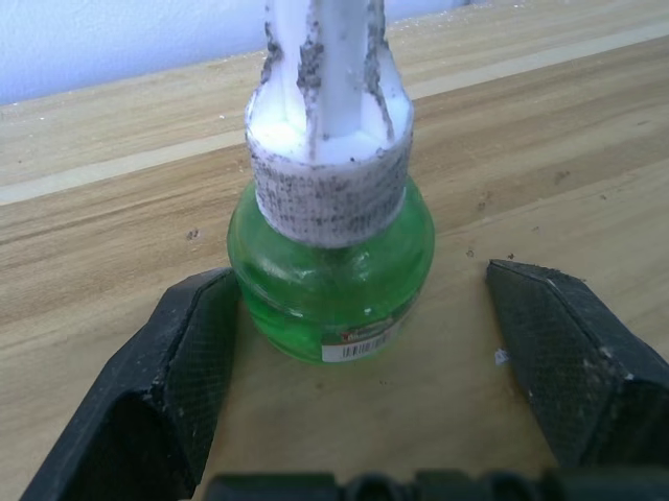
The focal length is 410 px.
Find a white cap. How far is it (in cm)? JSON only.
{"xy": [330, 110], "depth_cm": 5.4}
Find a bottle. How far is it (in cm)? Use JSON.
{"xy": [330, 234], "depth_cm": 6.5}
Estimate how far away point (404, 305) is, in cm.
8.3
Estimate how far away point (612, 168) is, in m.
0.128
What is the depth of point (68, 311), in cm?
10.5
